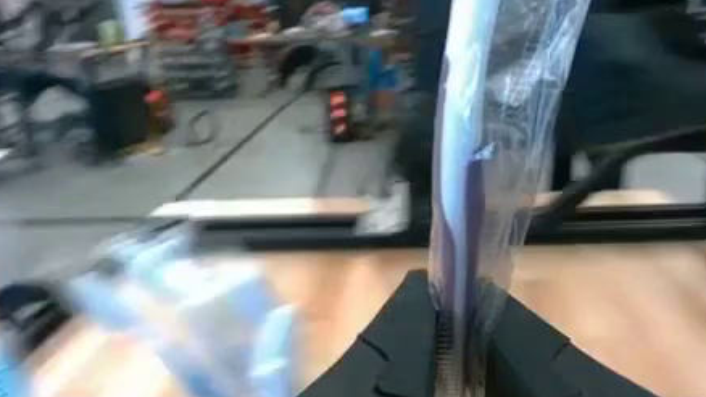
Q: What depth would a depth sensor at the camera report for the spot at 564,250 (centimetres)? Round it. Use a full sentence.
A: From the viewpoint of this photo, the spot at 564,250 is 58 cm away.
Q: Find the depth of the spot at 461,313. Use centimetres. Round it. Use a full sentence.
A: The distance from the camera to the spot at 461,313 is 9 cm.
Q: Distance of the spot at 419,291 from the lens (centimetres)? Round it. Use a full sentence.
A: The spot at 419,291 is at a depth of 10 cm.
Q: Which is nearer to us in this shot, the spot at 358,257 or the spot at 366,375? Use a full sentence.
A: Comparing the spot at 358,257 with the spot at 366,375, the nearer to the camera is the spot at 366,375.
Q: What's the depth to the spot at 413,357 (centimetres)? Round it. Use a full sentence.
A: The distance from the camera to the spot at 413,357 is 7 cm.
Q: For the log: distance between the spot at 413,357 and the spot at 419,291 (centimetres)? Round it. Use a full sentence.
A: The distance from the spot at 413,357 to the spot at 419,291 is 3 cm.
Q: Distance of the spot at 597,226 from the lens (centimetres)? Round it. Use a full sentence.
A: From the look of it, the spot at 597,226 is 59 cm from the camera.
